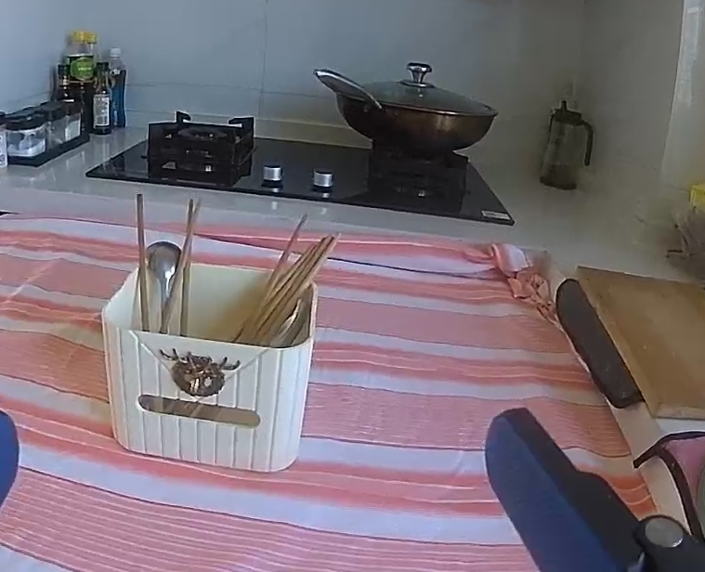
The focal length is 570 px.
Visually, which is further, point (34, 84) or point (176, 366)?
point (34, 84)

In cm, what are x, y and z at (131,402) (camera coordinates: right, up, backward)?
(-17.1, -9.5, -42.1)

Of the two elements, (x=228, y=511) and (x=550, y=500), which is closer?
(x=550, y=500)

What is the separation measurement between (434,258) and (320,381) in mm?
331

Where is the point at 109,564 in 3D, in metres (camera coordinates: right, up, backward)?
(-0.160, -0.199, -0.338)

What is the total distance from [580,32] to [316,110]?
707 mm

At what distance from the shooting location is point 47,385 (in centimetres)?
49.2

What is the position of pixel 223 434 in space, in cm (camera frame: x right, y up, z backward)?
(-9.9, -11.8, -43.3)

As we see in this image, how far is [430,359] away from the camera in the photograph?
0.639 meters

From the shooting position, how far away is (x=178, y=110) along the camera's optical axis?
1346 mm

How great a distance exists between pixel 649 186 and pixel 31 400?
100.4 cm

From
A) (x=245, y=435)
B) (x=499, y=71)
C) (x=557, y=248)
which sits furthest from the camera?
(x=499, y=71)

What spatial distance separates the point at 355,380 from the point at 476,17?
103.2 cm

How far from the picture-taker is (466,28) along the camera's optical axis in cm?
125.6

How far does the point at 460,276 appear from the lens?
2.753 feet

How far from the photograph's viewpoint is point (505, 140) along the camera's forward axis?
1.363m

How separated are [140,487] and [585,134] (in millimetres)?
1150

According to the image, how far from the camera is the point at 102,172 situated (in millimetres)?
947

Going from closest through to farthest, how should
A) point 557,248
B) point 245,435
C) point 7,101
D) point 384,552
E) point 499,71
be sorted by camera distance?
1. point 384,552
2. point 245,435
3. point 557,248
4. point 7,101
5. point 499,71

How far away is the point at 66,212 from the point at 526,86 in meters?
1.082

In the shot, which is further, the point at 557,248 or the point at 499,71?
the point at 499,71

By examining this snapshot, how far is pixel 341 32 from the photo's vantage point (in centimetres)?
126.9

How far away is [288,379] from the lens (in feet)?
1.358
